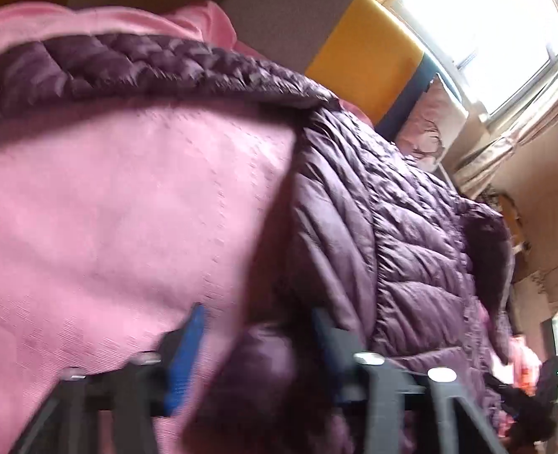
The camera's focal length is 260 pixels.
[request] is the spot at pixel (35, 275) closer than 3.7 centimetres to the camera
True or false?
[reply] false
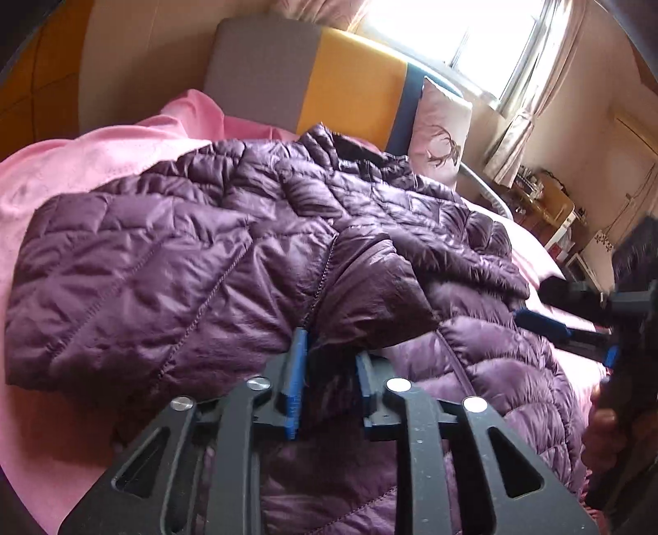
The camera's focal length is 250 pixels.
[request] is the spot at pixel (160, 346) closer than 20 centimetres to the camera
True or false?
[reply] true
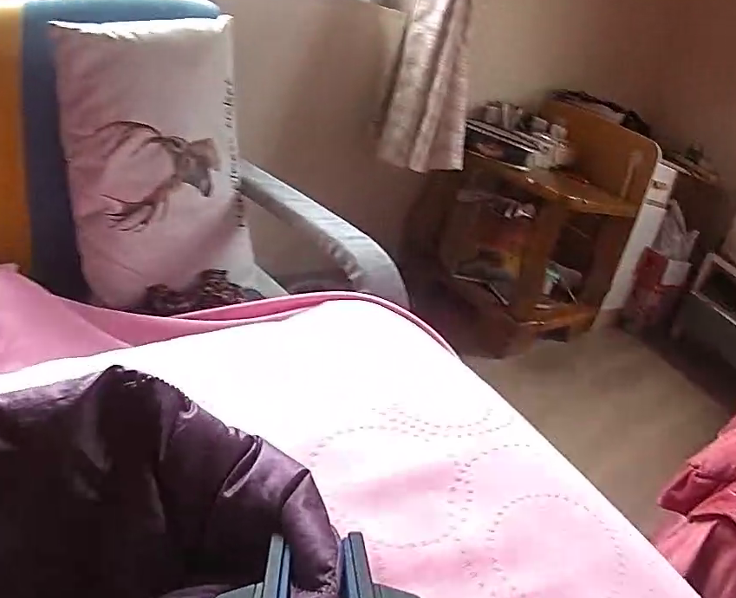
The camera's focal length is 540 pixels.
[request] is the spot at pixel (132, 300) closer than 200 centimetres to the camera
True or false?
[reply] true
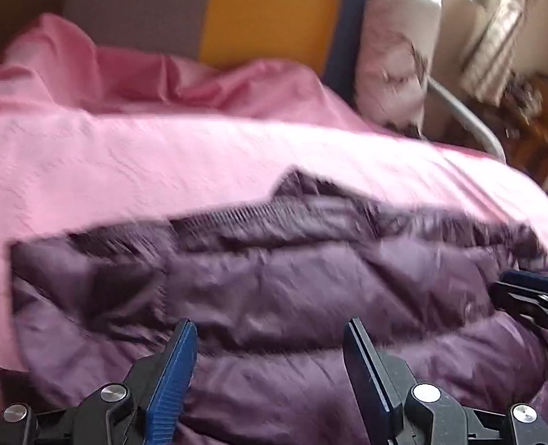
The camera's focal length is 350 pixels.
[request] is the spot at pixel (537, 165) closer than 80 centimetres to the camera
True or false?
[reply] false
